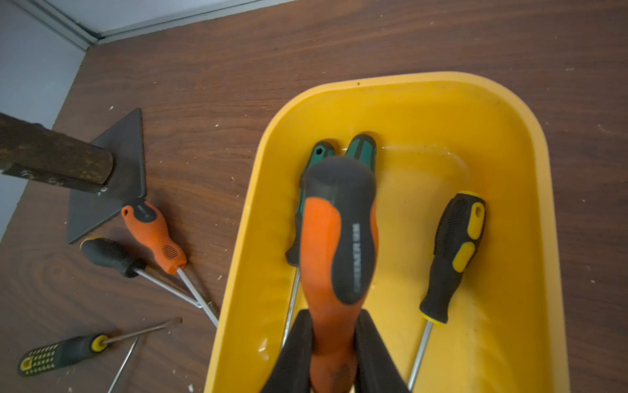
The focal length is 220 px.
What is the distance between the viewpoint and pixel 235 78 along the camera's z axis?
297 millimetres

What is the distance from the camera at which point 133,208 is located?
24.0 cm

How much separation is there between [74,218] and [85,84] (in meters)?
0.273

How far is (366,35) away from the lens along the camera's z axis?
247 mm

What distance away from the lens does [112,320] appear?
0.821 feet

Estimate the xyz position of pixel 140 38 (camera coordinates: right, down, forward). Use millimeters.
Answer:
(-342, -274, 405)

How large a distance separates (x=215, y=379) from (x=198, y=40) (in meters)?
0.420

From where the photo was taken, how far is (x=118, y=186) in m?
0.304

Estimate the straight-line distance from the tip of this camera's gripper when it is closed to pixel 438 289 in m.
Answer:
0.086

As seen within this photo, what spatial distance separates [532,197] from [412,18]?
0.215 meters

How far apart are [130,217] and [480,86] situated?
0.326m

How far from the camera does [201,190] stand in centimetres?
26.0

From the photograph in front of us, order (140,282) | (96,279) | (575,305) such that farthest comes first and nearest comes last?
1. (96,279)
2. (140,282)
3. (575,305)

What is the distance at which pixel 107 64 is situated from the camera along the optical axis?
0.416 m

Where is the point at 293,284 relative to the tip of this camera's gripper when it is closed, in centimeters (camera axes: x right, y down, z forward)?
(-3.1, 1.6, 9.0)

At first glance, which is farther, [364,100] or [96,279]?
[96,279]

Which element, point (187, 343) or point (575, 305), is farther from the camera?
point (187, 343)

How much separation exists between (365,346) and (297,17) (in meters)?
0.346

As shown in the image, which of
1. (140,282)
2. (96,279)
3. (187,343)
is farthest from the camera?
(96,279)

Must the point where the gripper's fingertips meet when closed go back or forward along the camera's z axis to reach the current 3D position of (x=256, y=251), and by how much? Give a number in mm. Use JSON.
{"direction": "forward", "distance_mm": 59}

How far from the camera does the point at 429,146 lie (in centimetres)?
17.9

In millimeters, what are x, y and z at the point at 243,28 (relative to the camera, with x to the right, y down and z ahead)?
(-118, -229, 319)

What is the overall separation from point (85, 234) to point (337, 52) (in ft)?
1.323

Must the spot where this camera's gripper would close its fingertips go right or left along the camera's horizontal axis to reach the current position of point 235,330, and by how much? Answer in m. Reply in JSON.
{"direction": "left", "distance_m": 0.062}

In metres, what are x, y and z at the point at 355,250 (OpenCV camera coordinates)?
(0.009, 0.014, 0.065)

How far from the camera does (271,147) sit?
6.38 inches

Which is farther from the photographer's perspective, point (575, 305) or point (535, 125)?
point (575, 305)
